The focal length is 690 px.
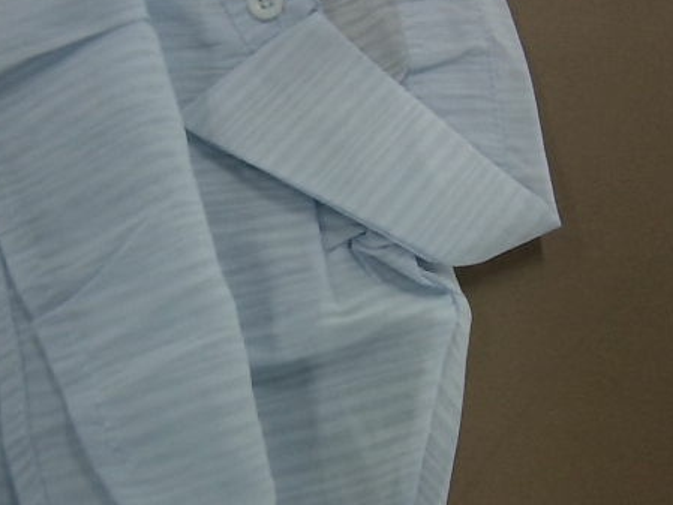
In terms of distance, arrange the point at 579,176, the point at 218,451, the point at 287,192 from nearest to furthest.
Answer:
the point at 218,451
the point at 287,192
the point at 579,176

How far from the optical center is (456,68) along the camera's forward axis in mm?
241

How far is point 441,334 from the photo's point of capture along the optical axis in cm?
20.8

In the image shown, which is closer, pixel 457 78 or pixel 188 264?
pixel 188 264

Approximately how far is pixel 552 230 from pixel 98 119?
14.6 centimetres

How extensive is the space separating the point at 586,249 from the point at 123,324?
0.486 feet

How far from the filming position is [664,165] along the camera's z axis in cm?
24.4

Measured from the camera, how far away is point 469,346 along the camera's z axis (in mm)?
216

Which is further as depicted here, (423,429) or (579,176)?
(579,176)

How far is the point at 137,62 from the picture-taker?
0.21 metres

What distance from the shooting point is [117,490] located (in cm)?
18.0

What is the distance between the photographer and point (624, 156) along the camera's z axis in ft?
0.80

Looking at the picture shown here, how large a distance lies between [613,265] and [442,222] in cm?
6.1

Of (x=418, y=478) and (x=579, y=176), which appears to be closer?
(x=418, y=478)

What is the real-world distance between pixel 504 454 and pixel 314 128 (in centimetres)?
11.6

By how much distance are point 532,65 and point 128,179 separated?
0.14 metres

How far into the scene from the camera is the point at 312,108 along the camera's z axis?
0.740 feet

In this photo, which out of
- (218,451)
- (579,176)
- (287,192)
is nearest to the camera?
(218,451)

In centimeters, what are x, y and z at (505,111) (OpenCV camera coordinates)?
(5.7, -4.7, 23.8)

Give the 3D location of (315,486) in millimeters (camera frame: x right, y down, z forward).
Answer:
(-6, 65, 192)

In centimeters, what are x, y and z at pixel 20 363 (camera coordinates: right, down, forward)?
(-8.8, 3.1, 18.7)

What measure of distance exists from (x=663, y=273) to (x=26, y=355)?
199 millimetres

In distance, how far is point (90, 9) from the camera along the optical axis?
218 millimetres
